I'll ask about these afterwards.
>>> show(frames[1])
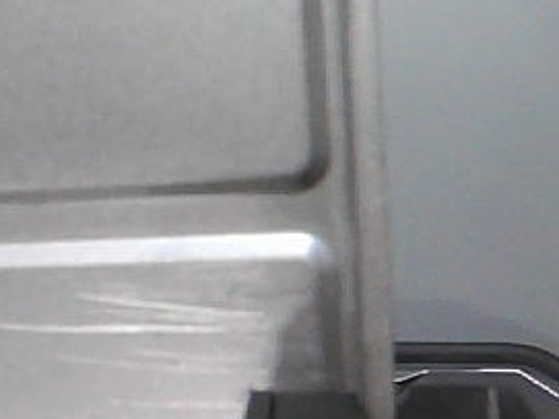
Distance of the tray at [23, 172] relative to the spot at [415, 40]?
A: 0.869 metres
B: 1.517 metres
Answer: A
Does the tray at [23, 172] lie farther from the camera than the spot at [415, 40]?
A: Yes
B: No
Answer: B
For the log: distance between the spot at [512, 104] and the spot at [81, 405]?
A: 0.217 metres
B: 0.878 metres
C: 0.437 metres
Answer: B
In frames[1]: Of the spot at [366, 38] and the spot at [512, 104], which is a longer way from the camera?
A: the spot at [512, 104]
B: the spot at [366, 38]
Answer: A
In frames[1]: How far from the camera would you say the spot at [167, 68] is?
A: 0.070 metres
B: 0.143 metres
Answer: B
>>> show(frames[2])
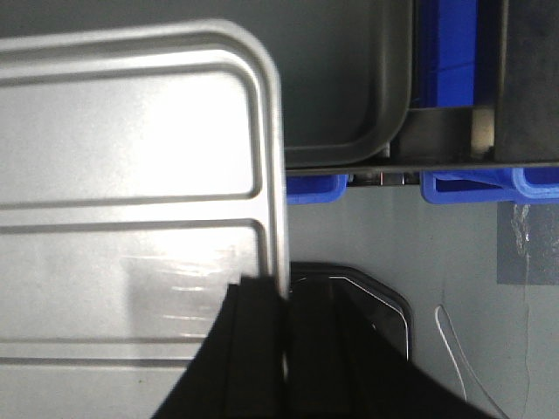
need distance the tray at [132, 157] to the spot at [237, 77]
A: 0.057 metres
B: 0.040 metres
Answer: B
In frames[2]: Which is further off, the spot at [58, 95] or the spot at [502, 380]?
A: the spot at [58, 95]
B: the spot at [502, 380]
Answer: B
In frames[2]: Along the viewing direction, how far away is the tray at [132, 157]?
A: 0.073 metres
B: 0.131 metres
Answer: B
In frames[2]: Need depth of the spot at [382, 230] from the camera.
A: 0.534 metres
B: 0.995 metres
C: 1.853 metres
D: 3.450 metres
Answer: B
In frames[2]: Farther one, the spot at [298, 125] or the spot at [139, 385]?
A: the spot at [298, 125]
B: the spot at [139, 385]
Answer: A
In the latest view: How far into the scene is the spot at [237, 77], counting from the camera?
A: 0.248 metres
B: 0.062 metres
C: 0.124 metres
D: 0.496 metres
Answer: C
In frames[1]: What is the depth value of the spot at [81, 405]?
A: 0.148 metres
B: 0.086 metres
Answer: A
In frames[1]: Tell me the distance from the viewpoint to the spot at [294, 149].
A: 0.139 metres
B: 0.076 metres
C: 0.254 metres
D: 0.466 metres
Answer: A
